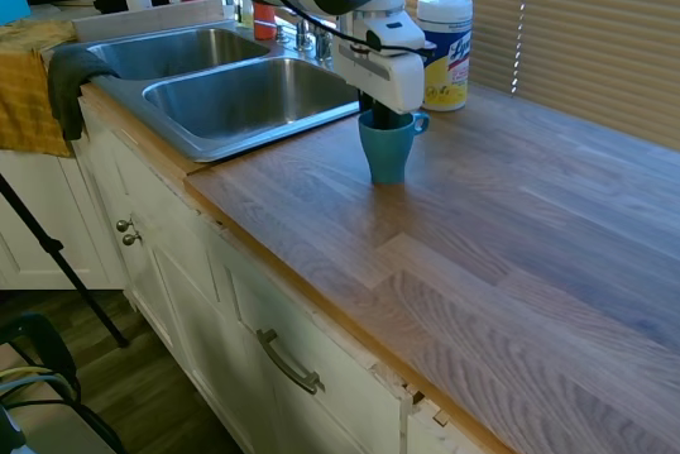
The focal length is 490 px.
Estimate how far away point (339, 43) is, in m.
0.73
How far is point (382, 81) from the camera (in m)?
0.66
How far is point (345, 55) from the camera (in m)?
0.73
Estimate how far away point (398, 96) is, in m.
0.63
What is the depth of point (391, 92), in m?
0.65
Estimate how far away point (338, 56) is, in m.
0.75
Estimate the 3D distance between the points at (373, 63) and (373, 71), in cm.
1.0
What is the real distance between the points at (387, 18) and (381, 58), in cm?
5.3
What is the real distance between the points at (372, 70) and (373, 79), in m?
0.01
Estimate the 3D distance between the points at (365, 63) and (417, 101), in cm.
10.2
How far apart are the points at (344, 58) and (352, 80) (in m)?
0.03
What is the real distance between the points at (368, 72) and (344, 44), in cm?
7.1
